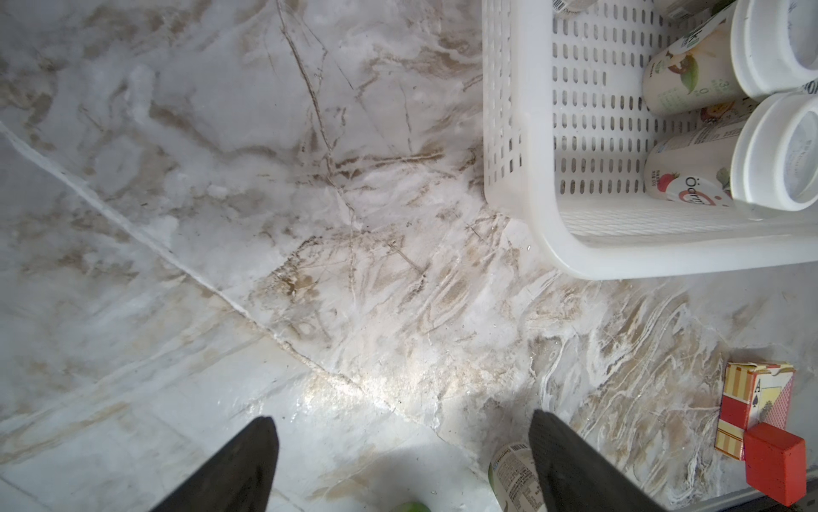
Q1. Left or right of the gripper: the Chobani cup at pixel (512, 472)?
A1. Right, no doubt.

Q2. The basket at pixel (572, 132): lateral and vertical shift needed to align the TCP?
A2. The move is 132 mm right and 73 mm up.

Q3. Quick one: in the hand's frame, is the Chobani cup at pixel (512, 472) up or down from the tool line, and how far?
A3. Moving 144 mm down aligns it.

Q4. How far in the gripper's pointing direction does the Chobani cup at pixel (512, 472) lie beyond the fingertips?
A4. Something like 67 mm.

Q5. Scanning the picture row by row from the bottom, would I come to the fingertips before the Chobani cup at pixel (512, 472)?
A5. No.

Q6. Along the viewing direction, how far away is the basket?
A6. 226 mm from the camera.

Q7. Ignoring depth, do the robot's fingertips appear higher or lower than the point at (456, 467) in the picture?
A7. The robot's fingertips are higher in the picture.

